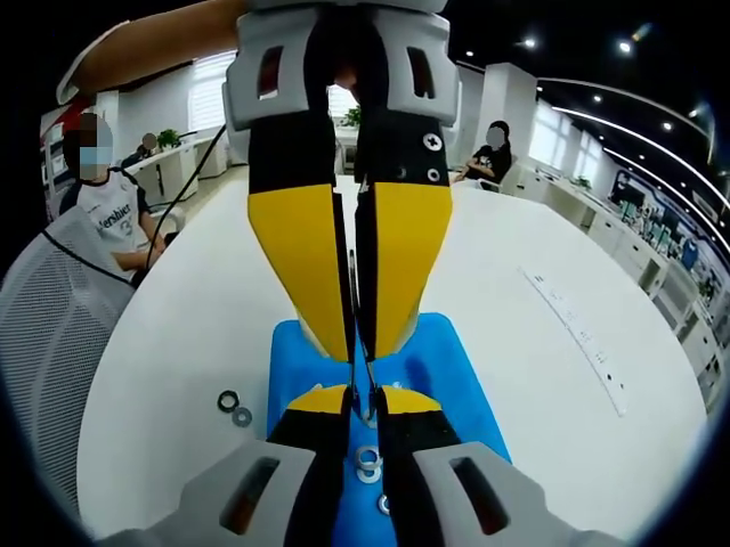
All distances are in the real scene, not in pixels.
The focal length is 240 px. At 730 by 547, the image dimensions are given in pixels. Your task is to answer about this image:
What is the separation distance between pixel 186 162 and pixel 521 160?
17.719ft

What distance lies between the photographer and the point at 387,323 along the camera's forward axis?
0.061 m

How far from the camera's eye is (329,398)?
88 millimetres

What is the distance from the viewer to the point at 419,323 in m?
0.168

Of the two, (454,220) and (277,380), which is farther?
(454,220)

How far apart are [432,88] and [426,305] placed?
0.726 feet

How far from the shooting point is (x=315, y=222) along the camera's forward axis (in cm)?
5.2

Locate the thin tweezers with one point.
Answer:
(371, 368)

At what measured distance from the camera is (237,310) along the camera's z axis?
218 mm

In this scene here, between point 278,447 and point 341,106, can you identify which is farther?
point 341,106

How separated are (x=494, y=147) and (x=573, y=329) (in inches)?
84.04

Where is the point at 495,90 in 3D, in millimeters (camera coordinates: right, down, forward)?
(2119, -3135, 2663)

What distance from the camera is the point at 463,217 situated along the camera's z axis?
0.478m

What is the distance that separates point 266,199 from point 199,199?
3.398 metres

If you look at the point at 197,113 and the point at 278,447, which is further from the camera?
the point at 197,113

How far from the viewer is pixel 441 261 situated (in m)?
0.326

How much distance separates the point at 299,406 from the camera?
8.1 centimetres

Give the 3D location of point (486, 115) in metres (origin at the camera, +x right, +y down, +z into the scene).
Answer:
(2.030, -2.804, 3.073)
